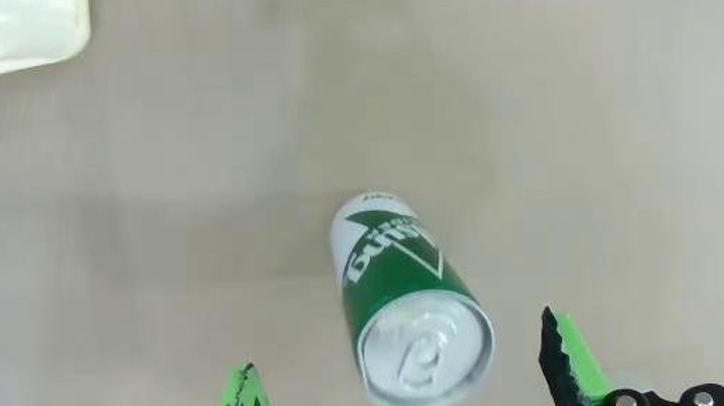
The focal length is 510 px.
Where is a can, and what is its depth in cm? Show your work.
Position in the image: (421, 332)
Edges: (345, 315), (466, 285)
Span in pixels = sqrt((466 - 345)^2 + (315 - 285)^2) = 125 px
Physical span: about 4.7 cm
Distance from the camera = focal length * physical span / span in pixels = 510 * 4.7 / 125 = 19.2 cm
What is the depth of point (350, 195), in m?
0.292
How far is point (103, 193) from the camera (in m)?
0.268
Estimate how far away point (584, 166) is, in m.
0.308
